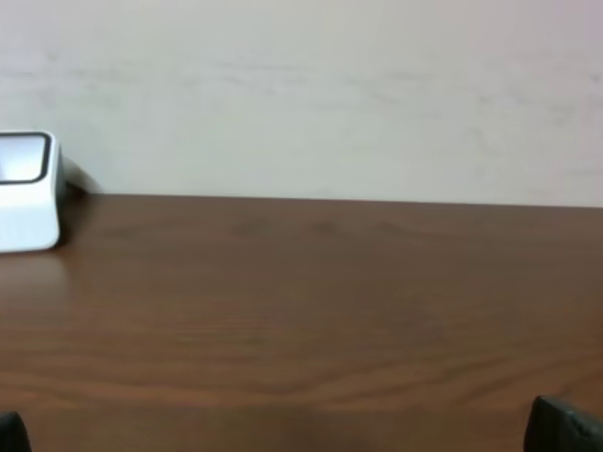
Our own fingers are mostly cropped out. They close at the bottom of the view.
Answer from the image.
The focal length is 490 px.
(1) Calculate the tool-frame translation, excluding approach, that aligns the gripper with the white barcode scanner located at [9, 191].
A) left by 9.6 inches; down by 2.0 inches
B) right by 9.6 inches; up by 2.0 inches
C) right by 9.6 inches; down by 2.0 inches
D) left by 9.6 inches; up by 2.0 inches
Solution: A
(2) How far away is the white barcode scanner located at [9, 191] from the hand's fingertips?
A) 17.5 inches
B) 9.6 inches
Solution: A
